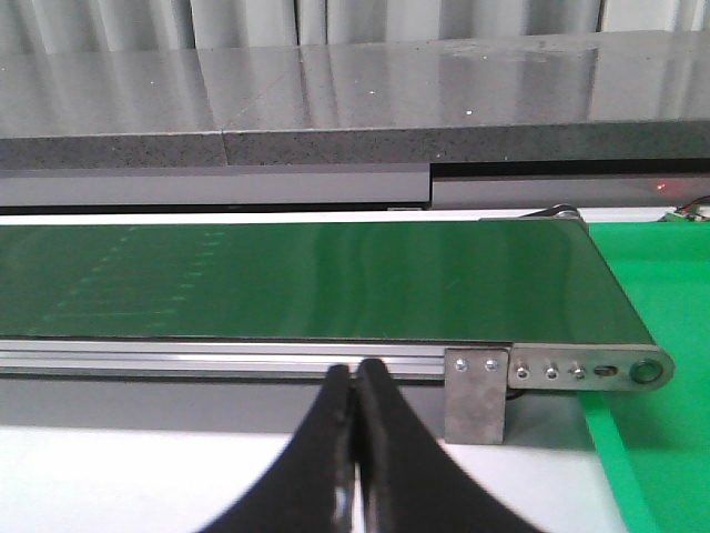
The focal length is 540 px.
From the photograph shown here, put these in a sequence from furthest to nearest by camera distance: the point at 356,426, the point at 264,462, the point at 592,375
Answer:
1. the point at 264,462
2. the point at 592,375
3. the point at 356,426

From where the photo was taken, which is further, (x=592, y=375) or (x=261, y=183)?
(x=261, y=183)

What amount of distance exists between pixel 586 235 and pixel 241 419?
0.271 meters

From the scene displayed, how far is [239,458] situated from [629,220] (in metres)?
0.449

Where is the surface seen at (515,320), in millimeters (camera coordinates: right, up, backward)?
(93, -38, -310)

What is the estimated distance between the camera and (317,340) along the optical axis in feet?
1.001

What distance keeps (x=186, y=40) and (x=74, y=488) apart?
44.29 inches

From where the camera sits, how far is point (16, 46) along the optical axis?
4.161 ft

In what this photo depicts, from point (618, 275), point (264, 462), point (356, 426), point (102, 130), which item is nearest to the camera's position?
point (356, 426)

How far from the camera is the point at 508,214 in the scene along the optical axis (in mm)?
593

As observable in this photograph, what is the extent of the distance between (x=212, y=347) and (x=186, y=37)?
1.104 metres

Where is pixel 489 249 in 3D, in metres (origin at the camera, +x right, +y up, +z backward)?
(0.097, 0.003, -0.384)

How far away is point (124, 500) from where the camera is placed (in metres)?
0.304

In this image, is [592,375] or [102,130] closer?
[592,375]

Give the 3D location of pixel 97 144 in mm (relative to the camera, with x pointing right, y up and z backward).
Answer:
(-281, 120, -608)

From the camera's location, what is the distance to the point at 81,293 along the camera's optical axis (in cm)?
36.0

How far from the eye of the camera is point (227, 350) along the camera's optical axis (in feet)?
1.020

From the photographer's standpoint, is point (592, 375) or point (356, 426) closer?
point (356, 426)

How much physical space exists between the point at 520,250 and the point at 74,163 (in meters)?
0.502

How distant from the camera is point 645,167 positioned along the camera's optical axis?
581 mm

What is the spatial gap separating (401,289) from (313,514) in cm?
28.3

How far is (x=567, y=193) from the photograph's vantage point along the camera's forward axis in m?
0.598

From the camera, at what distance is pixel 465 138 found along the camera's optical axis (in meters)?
0.565
